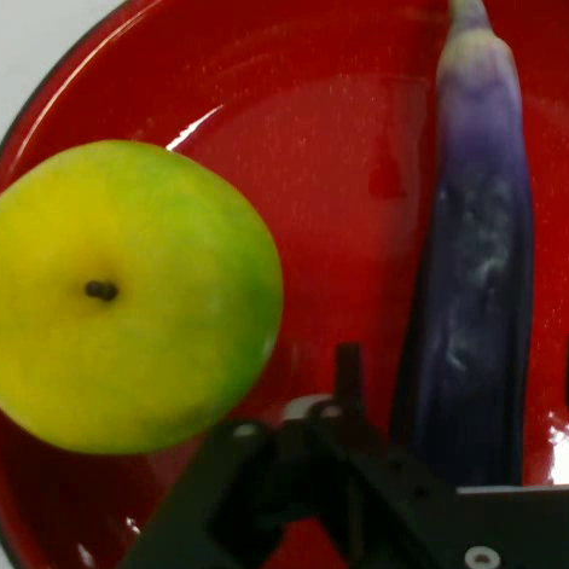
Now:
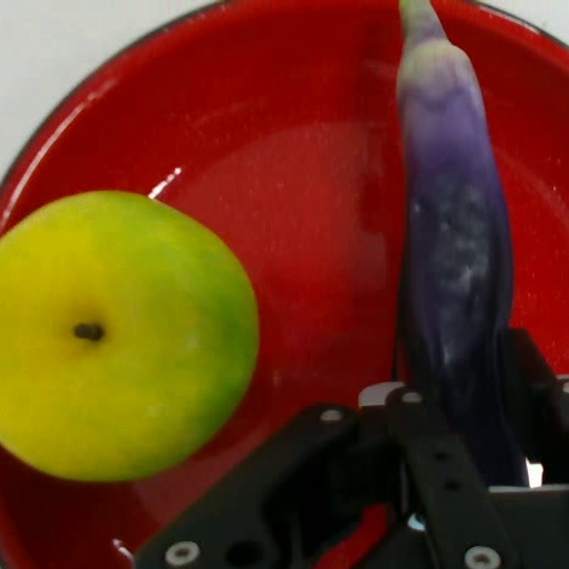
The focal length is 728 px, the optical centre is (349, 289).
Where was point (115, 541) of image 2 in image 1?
[128, 520]
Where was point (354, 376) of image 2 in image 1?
[381, 345]
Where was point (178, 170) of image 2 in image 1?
[195, 124]
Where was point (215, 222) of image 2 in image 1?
[233, 182]
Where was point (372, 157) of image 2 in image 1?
[401, 113]
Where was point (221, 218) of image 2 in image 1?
[240, 177]
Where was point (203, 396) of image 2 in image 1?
[225, 362]
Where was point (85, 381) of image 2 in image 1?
[97, 343]
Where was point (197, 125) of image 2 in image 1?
[214, 77]
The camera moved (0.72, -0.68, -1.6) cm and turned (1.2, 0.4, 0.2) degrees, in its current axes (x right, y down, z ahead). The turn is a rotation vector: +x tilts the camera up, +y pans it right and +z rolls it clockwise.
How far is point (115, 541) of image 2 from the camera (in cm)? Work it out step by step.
Same point in image 1: (128, 520)
Lens distortion: small
With the camera's turn undone = (128, 520) rotated by (-1.2, -0.4, -0.2) degrees = (122, 538)
Disparity in x = 122 − 115 = 7 px, too small to triangulate
Estimated depth ≈ 24.2 cm
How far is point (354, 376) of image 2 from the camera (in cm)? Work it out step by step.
Same point in image 1: (381, 345)
Lens distortion: small
With the camera's turn undone = (381, 345) rotated by (-1.2, -0.4, -0.2) degrees = (376, 360)
Disparity in x = 376 − 354 = 22 px
Pixels from centre = 376 − 349 = 27 px
Depth = (focal length × move right − pixels from centre × move ahead) / disparity = (728 × 0.72 − 27 × (-1.6)) / 22 = (524.16 − (-43.2)) / 22 = 567.36 / 22 = 25.8 cm
